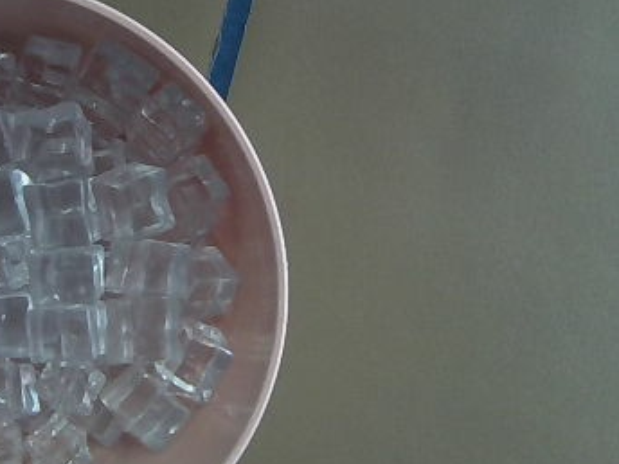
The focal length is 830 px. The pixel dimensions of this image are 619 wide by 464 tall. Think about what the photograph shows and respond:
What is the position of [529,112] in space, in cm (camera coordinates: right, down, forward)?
(9.4, -5.2, 36.6)

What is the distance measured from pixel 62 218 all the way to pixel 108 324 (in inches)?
1.70

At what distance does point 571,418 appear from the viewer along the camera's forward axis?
382 mm

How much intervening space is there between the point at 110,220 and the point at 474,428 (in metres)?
0.190

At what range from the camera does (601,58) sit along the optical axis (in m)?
0.366

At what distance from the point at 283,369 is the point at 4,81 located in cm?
16.9

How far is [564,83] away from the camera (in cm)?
36.6

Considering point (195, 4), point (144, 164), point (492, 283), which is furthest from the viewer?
point (492, 283)

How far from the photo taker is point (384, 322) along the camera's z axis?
1.214 ft

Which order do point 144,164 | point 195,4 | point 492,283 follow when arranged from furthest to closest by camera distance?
point 492,283, point 195,4, point 144,164

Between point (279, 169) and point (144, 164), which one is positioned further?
point (279, 169)

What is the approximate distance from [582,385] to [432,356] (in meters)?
0.067

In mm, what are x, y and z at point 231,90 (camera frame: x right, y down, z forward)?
(-34, -61, 354)

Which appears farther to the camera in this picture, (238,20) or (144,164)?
(238,20)

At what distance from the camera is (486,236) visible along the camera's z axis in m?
0.370

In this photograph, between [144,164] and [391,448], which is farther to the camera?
[391,448]

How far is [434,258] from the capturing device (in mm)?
369

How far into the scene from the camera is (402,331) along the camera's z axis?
371mm

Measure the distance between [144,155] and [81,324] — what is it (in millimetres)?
66

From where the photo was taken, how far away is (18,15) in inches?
10.90

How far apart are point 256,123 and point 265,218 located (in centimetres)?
9.4

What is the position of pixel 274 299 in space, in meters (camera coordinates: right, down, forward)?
(-0.012, 0.023, 0.282)

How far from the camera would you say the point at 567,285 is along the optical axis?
0.376 m
